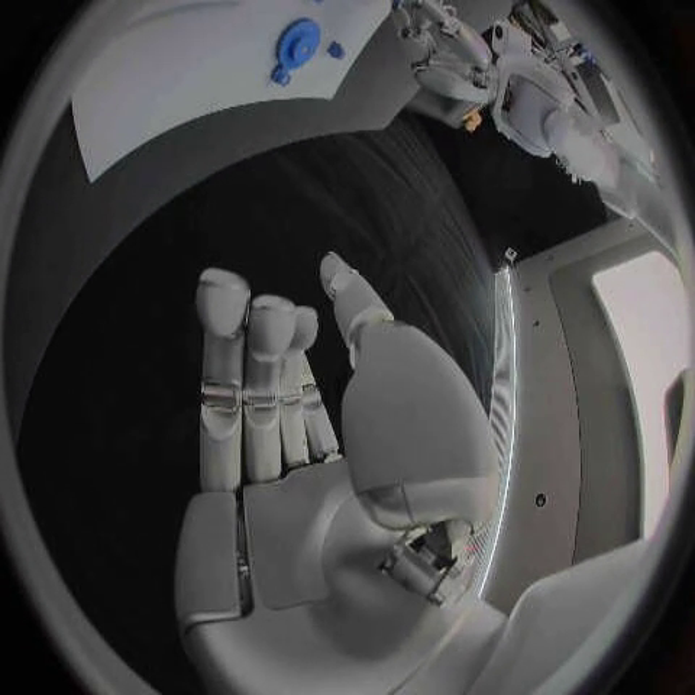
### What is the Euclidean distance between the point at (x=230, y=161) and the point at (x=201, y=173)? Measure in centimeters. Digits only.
5.4

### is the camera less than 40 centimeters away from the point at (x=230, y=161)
yes

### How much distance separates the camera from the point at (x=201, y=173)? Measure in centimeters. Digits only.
20.2

